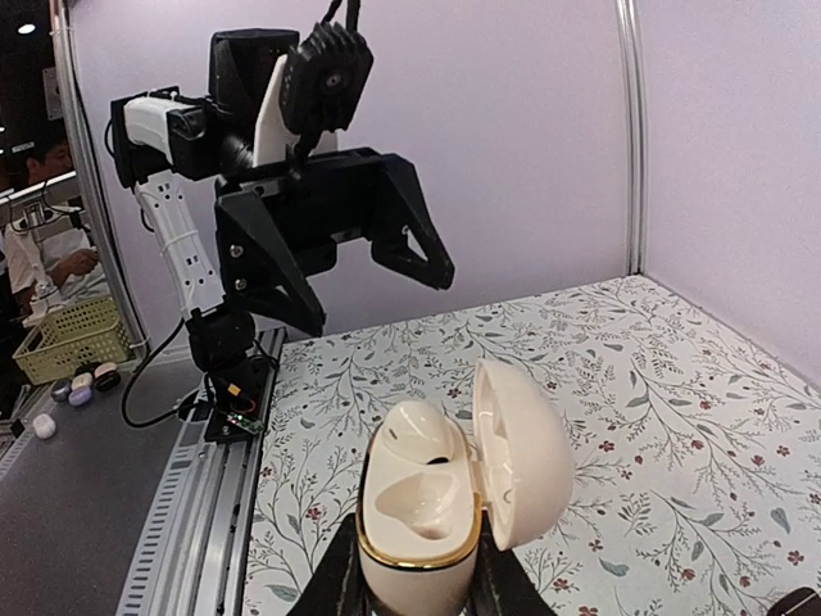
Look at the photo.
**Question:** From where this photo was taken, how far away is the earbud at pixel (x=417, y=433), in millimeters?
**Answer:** 90 mm

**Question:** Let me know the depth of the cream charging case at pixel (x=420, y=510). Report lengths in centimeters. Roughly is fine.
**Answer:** 8 cm

